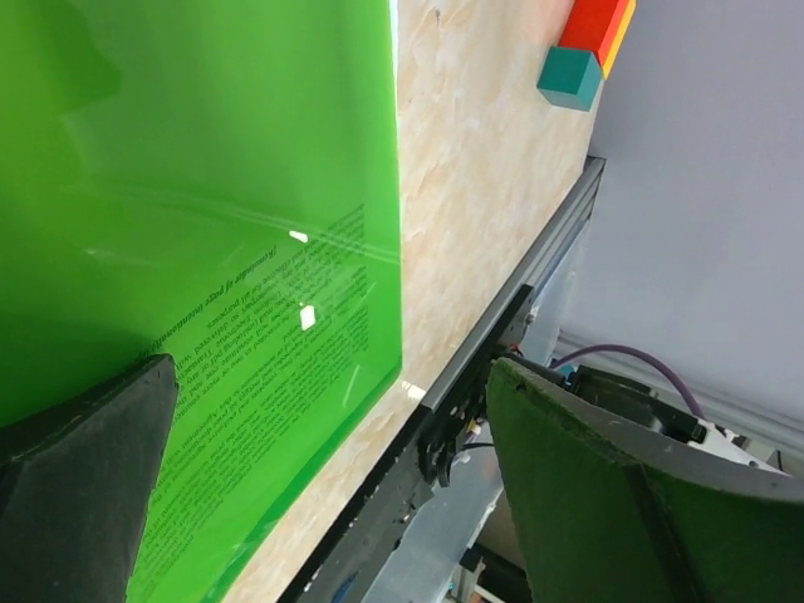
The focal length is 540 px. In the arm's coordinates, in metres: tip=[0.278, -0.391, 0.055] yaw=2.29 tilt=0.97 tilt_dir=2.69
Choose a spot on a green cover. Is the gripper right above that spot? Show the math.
Green cover: pixel (91, 175)
Spot straight below the gripper: (222, 324)
Gap right in the image ≈ -0.034 m
Gap up in the image ≈ 0.057 m
Image right, in the arm's axes = (cos(yaw), sin(yaw)) = (cos(2.29), sin(2.29)) = (-0.659, 0.752)
Image up, in the arm's axes = (-sin(yaw), cos(yaw)) = (-0.752, -0.659)
Move = gap right × image right + gap up × image up = -0.034 × (-0.659, 0.752) + 0.057 × (-0.752, -0.659) = (-0.020, -0.063) m
New position = tip + move = (0.278, -0.391) + (-0.020, -0.063) = (0.258, -0.454) m
Length of the move = √((-0.020)² + (-0.063)²) = 0.066 m
Lined up (within 0.02 m)? 0.066 ≥ 0.02, so no
